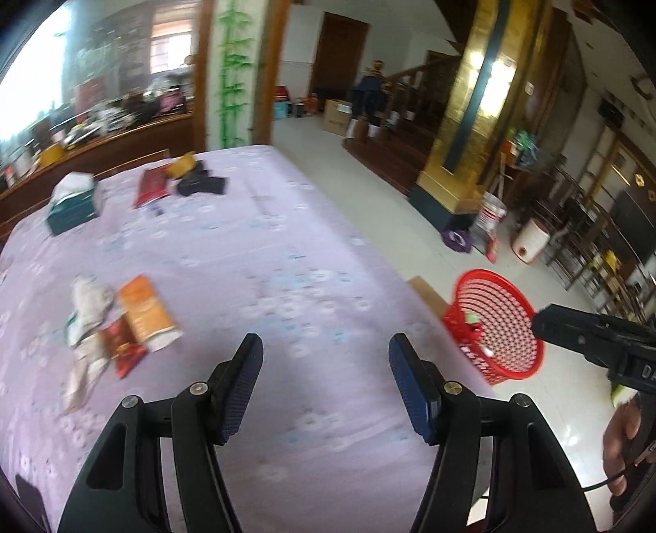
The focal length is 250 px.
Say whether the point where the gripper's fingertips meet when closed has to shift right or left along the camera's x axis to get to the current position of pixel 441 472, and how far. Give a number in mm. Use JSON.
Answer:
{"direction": "right", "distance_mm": 28}

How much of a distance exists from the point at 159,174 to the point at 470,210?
85.53 inches

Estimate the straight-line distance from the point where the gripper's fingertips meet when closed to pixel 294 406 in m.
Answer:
0.147

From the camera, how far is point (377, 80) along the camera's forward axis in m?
2.163

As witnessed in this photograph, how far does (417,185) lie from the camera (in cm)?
200.2

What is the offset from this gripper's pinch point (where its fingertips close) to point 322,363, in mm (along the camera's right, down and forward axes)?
(-4, 66, 138)

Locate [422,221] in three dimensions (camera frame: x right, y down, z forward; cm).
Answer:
(80.2, -42.6, 198.7)

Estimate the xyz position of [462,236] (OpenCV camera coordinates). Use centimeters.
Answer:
(113.9, -30.2, 188.8)

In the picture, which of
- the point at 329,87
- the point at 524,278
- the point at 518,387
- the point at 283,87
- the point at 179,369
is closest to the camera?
the point at 179,369

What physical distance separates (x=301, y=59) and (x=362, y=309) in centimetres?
476.2

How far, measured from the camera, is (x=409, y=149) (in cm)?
246.3

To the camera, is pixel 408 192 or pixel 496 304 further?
pixel 408 192

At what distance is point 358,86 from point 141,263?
2869 mm

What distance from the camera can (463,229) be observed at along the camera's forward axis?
198.7 centimetres

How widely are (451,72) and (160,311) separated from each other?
12.407 feet

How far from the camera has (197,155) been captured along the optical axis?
0.572m

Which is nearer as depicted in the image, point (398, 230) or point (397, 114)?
point (398, 230)

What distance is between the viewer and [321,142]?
2911mm

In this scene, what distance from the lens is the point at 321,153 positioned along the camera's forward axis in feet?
8.665

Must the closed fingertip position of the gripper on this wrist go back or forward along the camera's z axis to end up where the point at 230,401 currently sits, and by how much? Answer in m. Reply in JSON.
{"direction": "back", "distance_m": 0.057}

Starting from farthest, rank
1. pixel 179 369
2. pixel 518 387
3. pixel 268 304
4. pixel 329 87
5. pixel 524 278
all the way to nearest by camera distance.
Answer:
pixel 329 87 > pixel 524 278 > pixel 518 387 > pixel 268 304 > pixel 179 369

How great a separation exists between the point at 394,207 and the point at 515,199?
1.623 m

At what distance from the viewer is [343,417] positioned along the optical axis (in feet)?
0.751

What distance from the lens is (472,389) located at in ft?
0.843

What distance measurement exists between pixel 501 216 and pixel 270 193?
2.232m

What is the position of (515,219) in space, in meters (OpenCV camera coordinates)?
(2.544, -0.708, 2.634)
